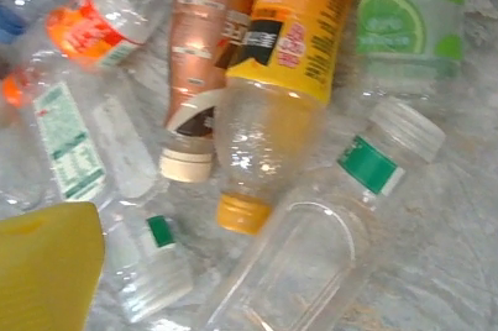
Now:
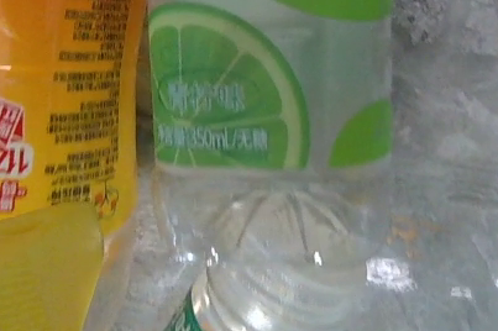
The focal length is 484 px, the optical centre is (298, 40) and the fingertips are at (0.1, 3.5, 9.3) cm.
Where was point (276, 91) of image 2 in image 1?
[413, 22]
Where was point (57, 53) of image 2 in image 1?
[320, 11]
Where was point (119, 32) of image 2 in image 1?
[340, 11]
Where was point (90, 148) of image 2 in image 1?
[322, 55]
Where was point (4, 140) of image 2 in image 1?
[295, 39]
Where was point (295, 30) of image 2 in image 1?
[423, 0]
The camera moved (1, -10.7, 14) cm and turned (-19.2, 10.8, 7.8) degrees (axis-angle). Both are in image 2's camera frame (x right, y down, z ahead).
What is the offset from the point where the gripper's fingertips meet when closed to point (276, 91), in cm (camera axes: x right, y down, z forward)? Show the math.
In image 1: (413, 22)
Lens distortion: small
Without the rotation = (413, 22) rotated by (19.2, -10.8, -7.8) degrees = (309, -157)
Shift in y = -157 − 91 = -248 px
Pixels from centre = -157 − 40 = -197 px
Depth = (focal length × move down − pixels from centre × move ahead) ÷ shift = (484 × (-10.7) − (-197) × 14) ÷ (-248) = (-5178.8 − (-2758)) ÷ (-248) = -2420.8 ÷ (-248) = 9.8 cm
Right of the camera = (x − centre x) × depth ÷ focal length = (276 − 298) × 9.8 ÷ 484 = -0.4 cm
Down from the camera = (y − centre y) × depth ÷ focal length = (91 − 40) × 9.8 ÷ 484 = 1.0 cm
Offset = (right, down, depth) − fingertips = (-0.4, 1.0, 9.8) − (0.1, 3.5, 9.3) = (-0.5, -2.5, 0.5) cm
Would the fingertips close on that exact spot? no
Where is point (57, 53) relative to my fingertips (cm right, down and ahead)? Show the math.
In image 1: (320, 11)
Lens distortion: small
Without the rotation = (320, 11) rotated by (19.2, -10.8, -7.8) degrees = (209, -159)
Shift in y = -159 − 53 = -212 px
Pixels from centre = -159 − 40 = -199 px
Depth = (focal length × move down − pixels from centre × move ahead) ÷ shift = (484 × (-10.7) − (-199) × 14) ÷ (-212) = (-5178.8 − (-2786)) ÷ (-212) = -2392.8 ÷ (-212) = 11.3 cm
Right of the camera = (x − centre x) × depth ÷ focal length = (57 − 298) × 11.3 ÷ 484 = -5.6 cm
Down from the camera = (y − centre y) × depth ÷ focal length = (53 − 40) × 11.3 ÷ 484 = 0.3 cm
Offset = (right, down, depth) − fingertips = (-5.6, 0.3, 11.3) − (0.1, 3.5, 9.3) = (-5.7, -3.2, 2.0) cm
Would the fingertips close on that exact spot? no
